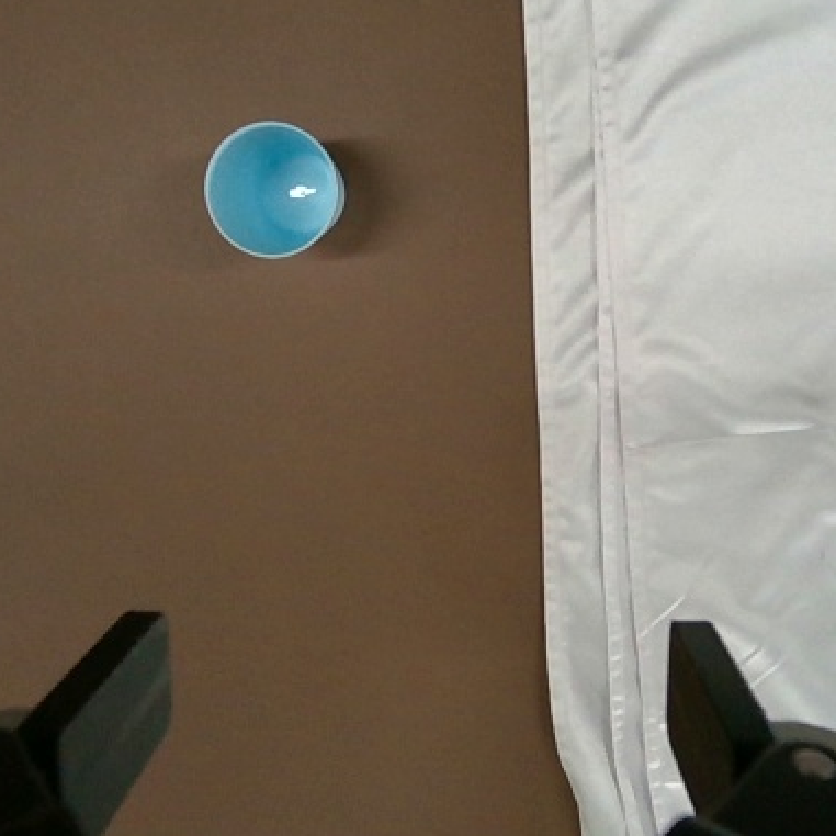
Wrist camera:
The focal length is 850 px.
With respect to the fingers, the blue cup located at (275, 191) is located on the left.
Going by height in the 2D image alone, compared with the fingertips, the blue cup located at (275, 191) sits higher.
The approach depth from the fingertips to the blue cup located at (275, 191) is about 40.8cm.
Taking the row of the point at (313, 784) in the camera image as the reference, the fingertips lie above it.
